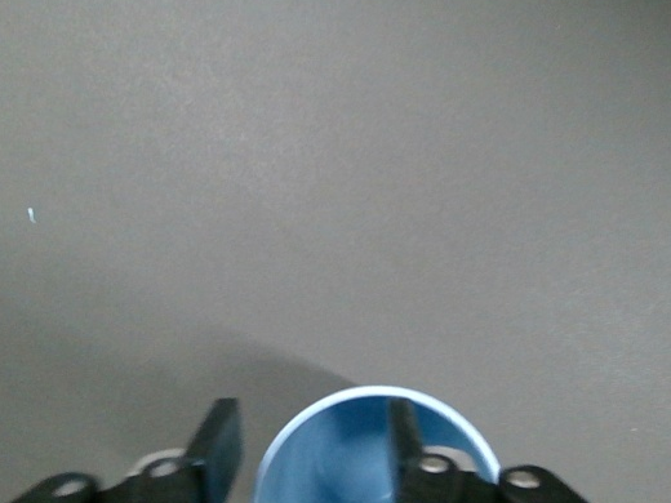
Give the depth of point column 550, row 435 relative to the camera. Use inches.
Approximately 9.9 inches
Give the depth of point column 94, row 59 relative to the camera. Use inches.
Approximately 11.0 inches
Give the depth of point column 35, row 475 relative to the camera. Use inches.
Approximately 10.0 inches
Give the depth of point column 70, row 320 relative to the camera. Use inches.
Approximately 10.4 inches
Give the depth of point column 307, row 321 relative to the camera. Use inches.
Approximately 10.3 inches
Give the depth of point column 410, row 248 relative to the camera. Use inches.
Approximately 10.4 inches
